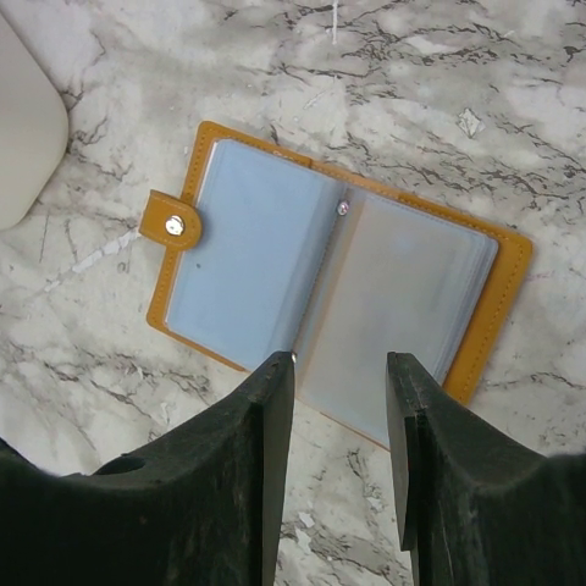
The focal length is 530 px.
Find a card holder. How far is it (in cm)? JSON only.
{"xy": [324, 267], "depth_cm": 22.5}
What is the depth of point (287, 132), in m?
0.240
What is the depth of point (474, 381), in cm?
21.1
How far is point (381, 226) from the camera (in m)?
0.211
